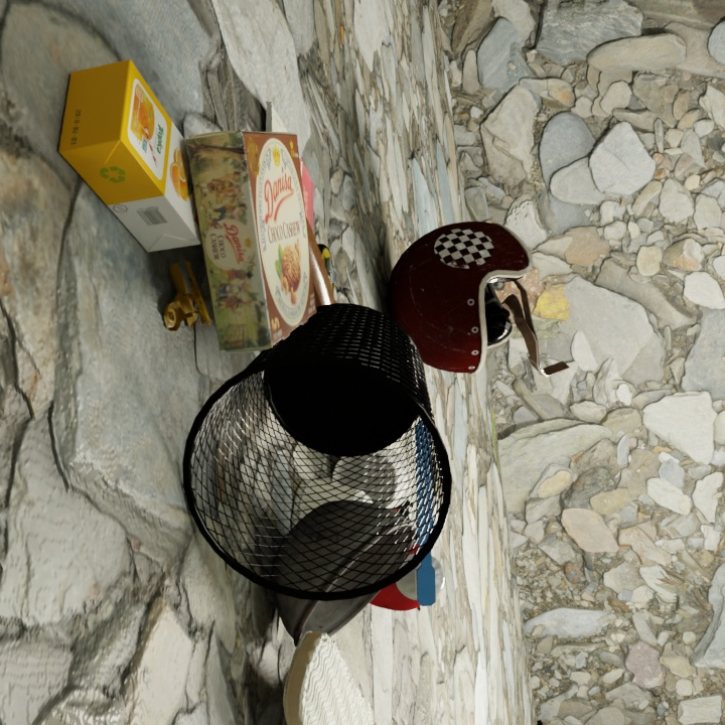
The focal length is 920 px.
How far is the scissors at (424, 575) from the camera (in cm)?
107.8
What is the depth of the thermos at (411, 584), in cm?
95.5
